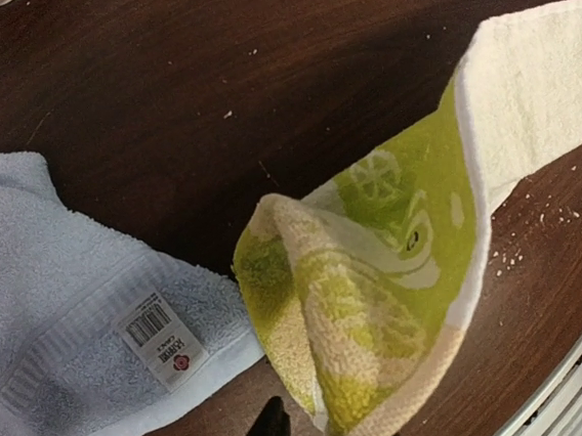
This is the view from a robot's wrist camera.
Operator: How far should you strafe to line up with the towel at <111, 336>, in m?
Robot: 0.105 m to the left
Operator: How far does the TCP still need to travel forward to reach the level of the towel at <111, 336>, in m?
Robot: 0.048 m
